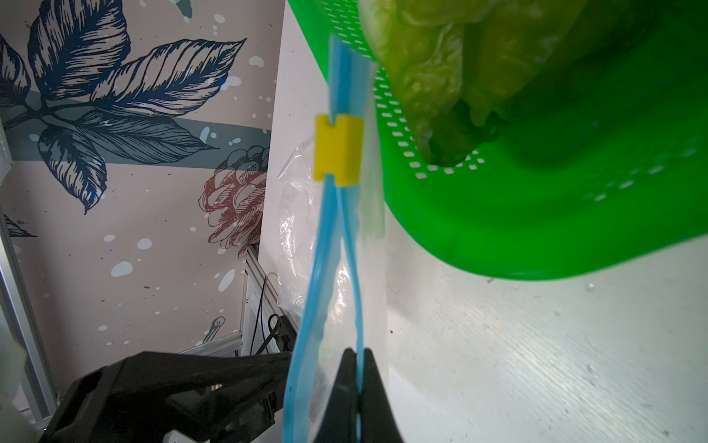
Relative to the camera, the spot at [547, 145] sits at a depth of 159 mm.
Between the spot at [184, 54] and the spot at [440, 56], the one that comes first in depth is the spot at [440, 56].
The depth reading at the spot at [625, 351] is 142 mm.
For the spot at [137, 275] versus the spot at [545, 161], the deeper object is the spot at [137, 275].
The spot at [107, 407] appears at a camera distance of 115 mm.
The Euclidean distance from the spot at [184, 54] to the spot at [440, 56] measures 464 mm.
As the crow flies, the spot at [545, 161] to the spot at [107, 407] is 269 mm.
